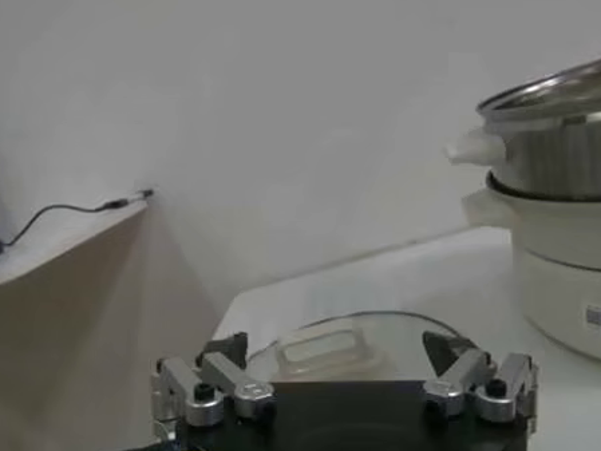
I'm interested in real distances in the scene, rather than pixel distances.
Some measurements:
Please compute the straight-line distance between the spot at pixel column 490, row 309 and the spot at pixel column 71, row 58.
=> 72.1 cm
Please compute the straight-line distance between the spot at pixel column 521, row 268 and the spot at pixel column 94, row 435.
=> 88.7 cm
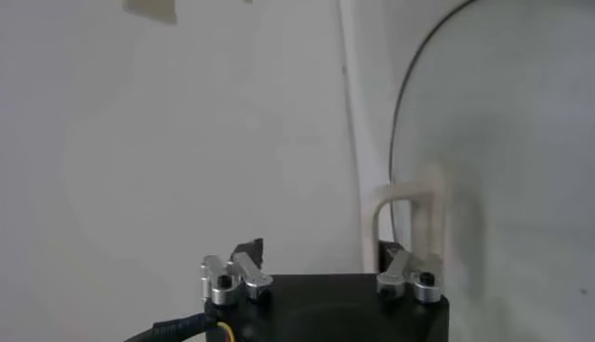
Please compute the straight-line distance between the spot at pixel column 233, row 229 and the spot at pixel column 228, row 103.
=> 21.5 cm
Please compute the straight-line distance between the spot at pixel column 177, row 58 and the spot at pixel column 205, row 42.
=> 5.1 cm
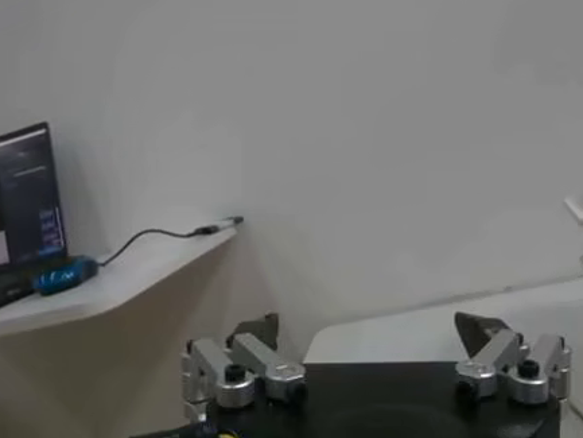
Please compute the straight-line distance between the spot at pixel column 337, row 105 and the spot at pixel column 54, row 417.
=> 84.1 cm
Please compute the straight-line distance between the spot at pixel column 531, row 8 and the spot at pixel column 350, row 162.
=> 33.7 cm
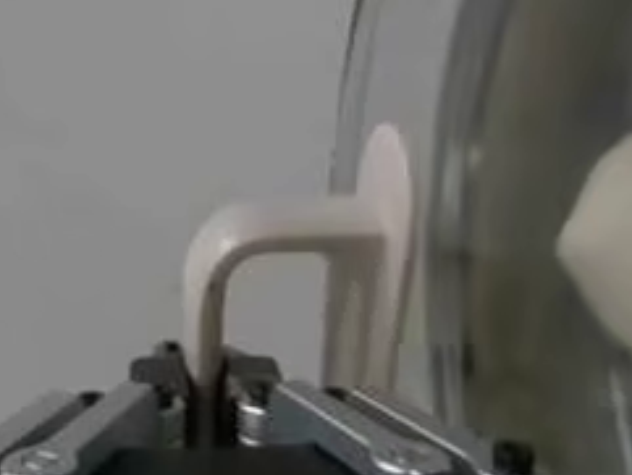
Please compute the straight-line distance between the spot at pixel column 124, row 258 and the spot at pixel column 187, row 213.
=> 4.7 cm
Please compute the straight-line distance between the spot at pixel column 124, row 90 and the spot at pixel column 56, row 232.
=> 9.6 cm
